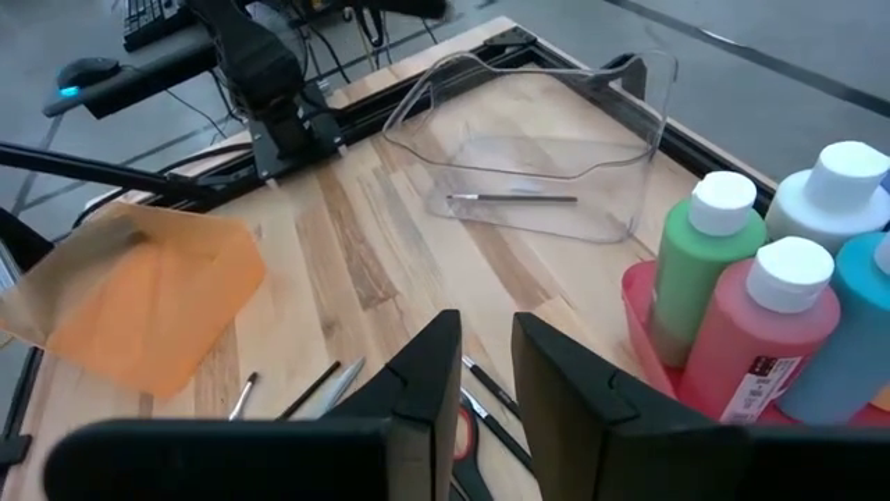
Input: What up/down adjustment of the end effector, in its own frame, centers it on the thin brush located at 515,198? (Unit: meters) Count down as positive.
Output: 0.061
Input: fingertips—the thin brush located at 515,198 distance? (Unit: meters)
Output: 0.396
